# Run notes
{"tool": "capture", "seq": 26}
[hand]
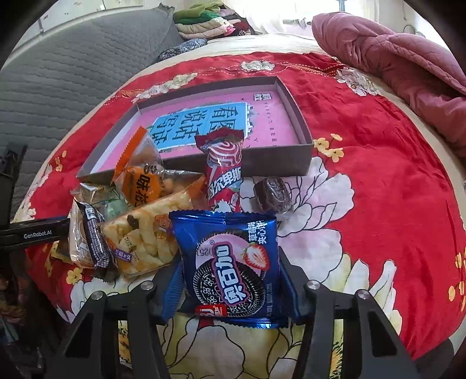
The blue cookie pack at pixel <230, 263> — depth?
0.091 meters
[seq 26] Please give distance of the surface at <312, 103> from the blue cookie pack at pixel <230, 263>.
0.263 meters
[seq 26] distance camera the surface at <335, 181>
0.146 meters
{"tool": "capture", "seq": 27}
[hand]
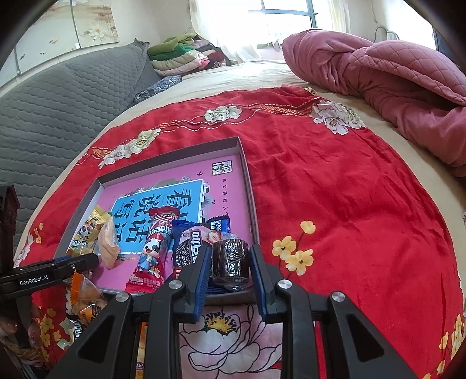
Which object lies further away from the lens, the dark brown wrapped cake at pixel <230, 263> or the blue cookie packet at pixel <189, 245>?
the blue cookie packet
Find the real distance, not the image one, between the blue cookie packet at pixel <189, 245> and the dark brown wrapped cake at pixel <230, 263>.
0.054 meters
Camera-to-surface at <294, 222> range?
0.178 meters
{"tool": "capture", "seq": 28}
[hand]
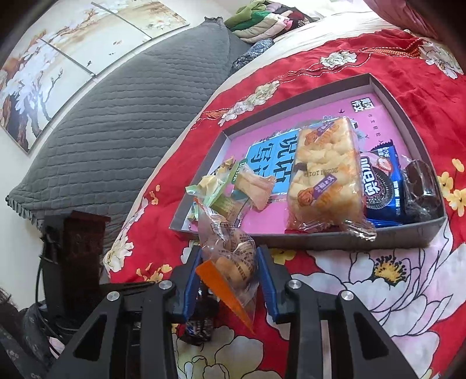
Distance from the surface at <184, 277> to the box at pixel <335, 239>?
0.095 meters
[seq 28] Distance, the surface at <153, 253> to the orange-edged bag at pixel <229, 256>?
0.251 meters
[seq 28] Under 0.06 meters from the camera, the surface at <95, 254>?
no
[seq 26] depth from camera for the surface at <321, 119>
0.207 meters
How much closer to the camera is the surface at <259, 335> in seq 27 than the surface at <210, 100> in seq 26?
0.181 meters
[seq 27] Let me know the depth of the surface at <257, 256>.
0.106 meters
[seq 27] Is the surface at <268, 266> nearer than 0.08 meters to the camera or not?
no
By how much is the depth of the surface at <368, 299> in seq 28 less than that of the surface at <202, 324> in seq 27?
0.048 meters
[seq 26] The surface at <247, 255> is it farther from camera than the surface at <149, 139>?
no
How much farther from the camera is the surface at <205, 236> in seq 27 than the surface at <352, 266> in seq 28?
0.057 meters
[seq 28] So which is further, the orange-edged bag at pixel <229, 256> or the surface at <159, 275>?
the surface at <159, 275>
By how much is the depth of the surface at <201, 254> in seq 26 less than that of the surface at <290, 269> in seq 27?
0.053 meters
